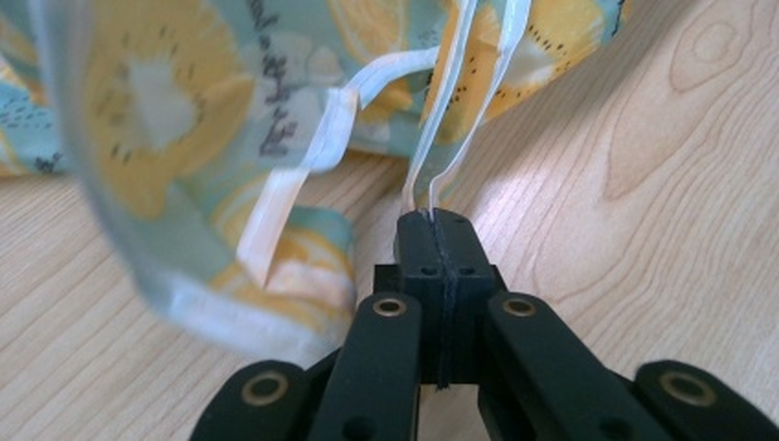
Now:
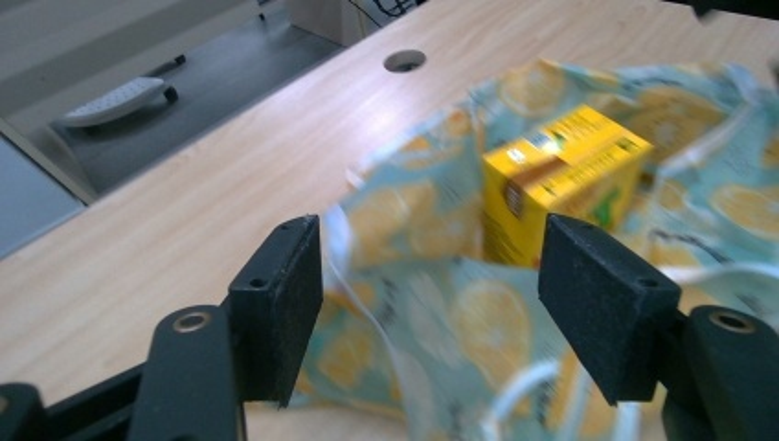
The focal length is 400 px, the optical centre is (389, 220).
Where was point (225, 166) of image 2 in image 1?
out of view
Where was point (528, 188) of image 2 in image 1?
out of view
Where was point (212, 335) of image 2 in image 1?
on the gripper
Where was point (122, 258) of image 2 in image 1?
out of view
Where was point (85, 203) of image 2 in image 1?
out of view
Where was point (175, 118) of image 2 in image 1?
out of view
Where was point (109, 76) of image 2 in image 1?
out of view
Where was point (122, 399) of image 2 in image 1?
on the gripper
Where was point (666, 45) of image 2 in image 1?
out of view
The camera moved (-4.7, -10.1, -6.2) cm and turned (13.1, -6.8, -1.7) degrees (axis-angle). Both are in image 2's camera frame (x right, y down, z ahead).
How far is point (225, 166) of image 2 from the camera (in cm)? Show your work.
Match in image 1: out of view, so can't triangulate
Depth ≈ 39.2 cm
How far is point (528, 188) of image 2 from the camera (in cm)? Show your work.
Match in image 1: out of view, so can't triangulate
Depth ≈ 17.3 cm
